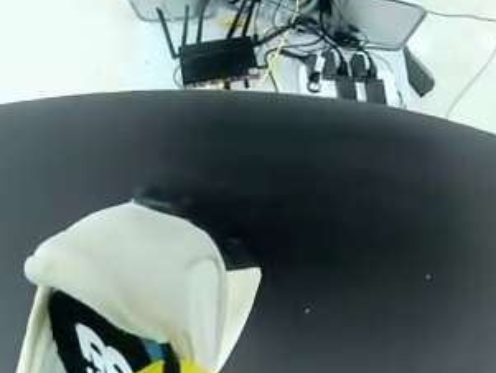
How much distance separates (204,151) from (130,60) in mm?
940

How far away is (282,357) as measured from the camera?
0.19 meters

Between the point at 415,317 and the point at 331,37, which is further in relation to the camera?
the point at 331,37

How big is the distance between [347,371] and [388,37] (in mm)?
912

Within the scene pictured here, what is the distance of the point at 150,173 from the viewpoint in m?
0.20

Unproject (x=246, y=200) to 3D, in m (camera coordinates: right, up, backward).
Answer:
(-0.001, -0.008, -0.201)

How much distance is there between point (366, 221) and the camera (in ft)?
0.66

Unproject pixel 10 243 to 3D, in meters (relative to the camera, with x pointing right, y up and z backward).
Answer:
(-0.161, -0.035, -0.196)

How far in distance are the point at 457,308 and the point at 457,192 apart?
0.07 meters

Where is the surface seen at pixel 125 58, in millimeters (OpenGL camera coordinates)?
(-361, 416, -1003)

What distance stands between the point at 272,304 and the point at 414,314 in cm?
9.4

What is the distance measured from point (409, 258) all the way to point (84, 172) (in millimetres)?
211

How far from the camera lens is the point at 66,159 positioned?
0.20m

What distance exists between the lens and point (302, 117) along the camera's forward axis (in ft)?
0.69

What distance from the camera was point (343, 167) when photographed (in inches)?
8.05

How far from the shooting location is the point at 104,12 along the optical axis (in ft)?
3.52

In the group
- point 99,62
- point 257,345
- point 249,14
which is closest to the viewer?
point 257,345

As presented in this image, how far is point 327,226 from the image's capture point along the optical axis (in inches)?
7.83

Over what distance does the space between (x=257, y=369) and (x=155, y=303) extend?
0.402 feet

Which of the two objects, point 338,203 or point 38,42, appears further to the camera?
point 38,42

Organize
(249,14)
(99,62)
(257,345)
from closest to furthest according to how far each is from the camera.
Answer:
(257,345)
(249,14)
(99,62)

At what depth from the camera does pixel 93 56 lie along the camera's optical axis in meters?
1.04

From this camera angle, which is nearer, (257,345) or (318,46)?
(257,345)
